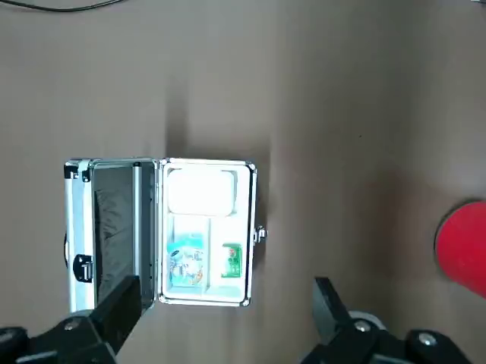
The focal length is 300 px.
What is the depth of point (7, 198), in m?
0.612
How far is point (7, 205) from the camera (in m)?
0.614
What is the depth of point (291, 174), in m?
0.609
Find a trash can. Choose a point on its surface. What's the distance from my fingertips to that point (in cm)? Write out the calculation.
Where the fingertips would meet: at (228, 281), depth ≈ 15.6 cm
Trash can: at (463, 246), depth ≈ 54.1 cm
Forward = object depth - fingertip depth = 54.1 - 15.6 = 38.5 cm
Right of the fingertips ≈ 41.5 cm
Down from the fingertips ≈ 6.2 cm
Straight-line distance = √(forward² + right² + down²) = √(38.5² + 41.5² + 6.2²) = 56.9 cm
